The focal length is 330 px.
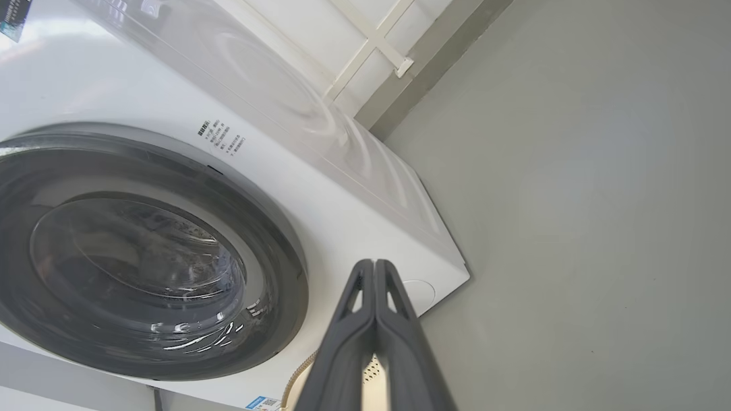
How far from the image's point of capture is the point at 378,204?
1.546 feet

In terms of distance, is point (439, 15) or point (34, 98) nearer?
point (34, 98)

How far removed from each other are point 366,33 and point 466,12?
0.31 meters

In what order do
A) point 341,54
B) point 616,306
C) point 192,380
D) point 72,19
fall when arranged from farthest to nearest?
1. point 341,54
2. point 192,380
3. point 616,306
4. point 72,19

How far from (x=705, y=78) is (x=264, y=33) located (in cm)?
106.4

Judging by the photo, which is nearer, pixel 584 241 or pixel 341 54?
pixel 584 241

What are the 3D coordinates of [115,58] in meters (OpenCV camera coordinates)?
(-0.239, -0.141, 0.309)

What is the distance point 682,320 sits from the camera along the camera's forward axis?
1.046 feet

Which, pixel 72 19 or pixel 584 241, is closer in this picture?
pixel 72 19

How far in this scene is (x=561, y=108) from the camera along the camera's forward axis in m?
0.61

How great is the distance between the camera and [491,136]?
2.382 ft

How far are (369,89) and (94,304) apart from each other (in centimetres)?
100.6

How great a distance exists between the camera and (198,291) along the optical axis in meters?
0.55

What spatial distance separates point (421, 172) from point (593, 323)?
0.54 m

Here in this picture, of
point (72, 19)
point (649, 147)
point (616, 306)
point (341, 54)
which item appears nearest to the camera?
point (72, 19)

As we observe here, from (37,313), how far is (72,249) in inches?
4.89

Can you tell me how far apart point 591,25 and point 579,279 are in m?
0.55

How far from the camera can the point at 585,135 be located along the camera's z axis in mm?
535

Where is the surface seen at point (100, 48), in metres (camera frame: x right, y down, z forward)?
(-0.249, -0.148, 0.302)

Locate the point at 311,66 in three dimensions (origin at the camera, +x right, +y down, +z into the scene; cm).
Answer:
(-18.3, -46.7, 111.2)

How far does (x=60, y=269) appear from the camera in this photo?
1.443ft

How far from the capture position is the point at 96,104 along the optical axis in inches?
12.90

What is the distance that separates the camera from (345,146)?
1.799 ft
